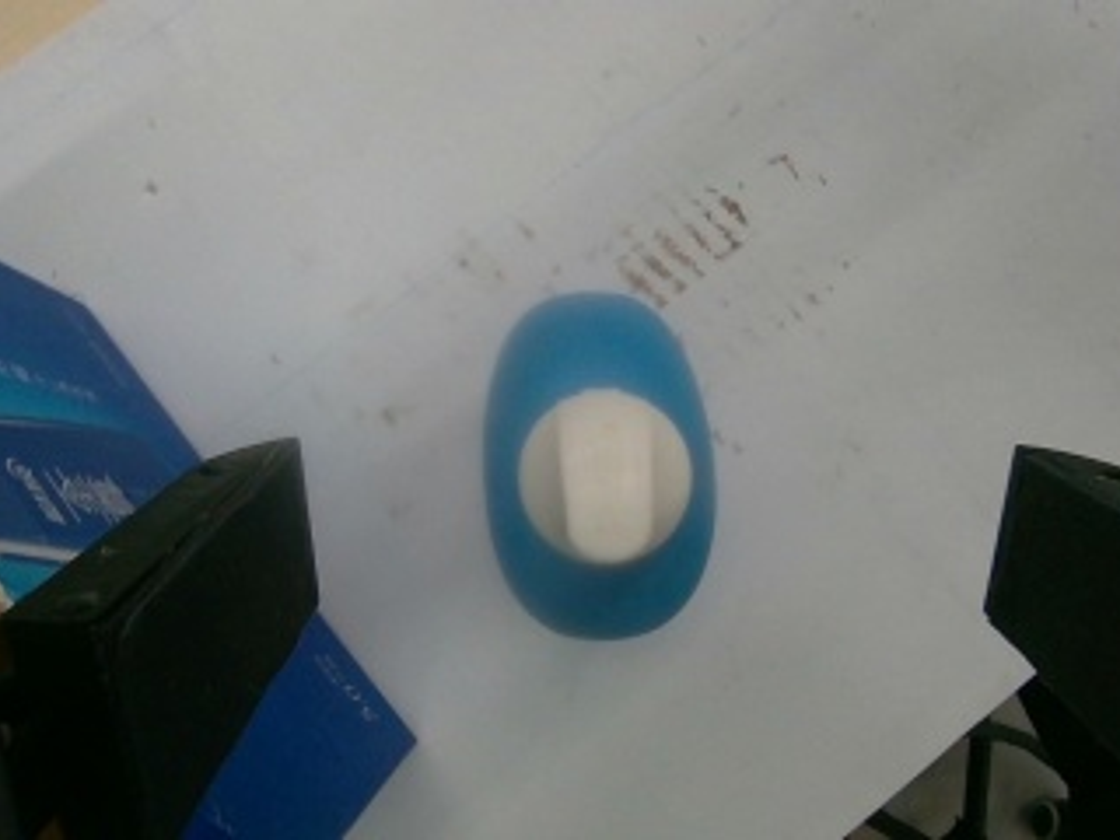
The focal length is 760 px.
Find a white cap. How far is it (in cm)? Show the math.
Location: (603, 460)
Edges: (529, 437), (679, 512)
Span in pixels = √((679 - 529)² + (512 - 437)²) = 168 px
Actual span ≈ 3.1 cm
Distance = focal length · actual span / span in pixels = 760 · 3.1 / 168 = 14.0 cm
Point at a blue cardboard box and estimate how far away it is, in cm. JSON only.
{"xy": [5, 442], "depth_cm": 20.2}
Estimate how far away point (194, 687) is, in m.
0.07
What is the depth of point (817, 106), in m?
0.35
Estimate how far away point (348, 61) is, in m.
0.36
